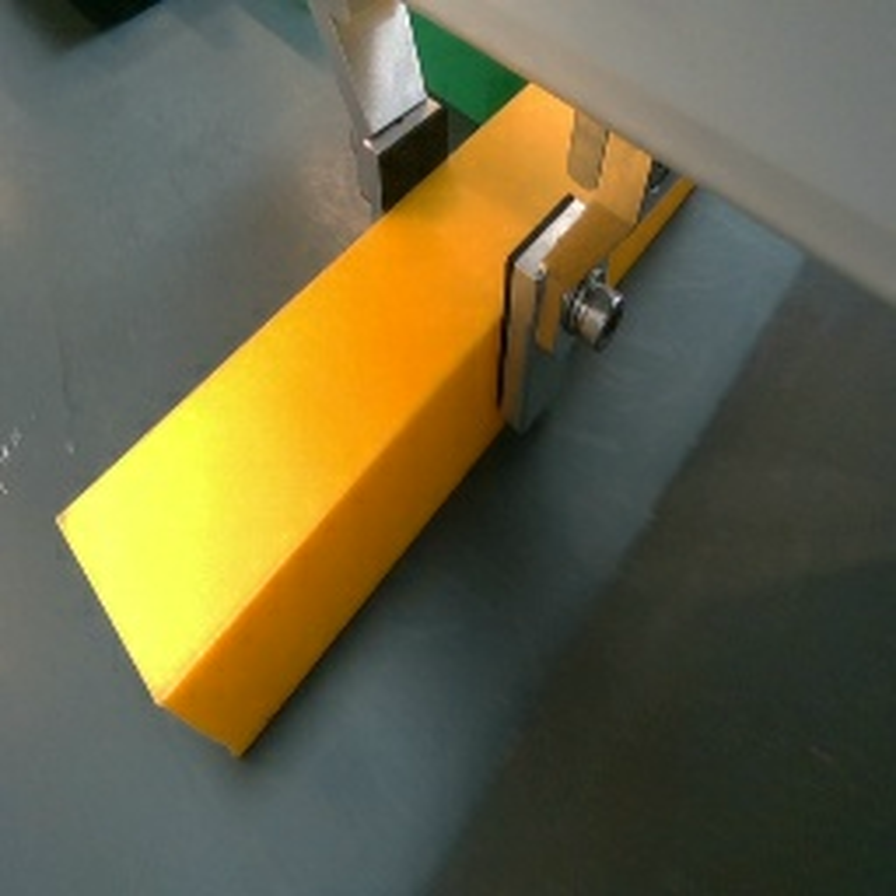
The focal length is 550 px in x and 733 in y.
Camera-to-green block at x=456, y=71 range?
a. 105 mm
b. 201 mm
b
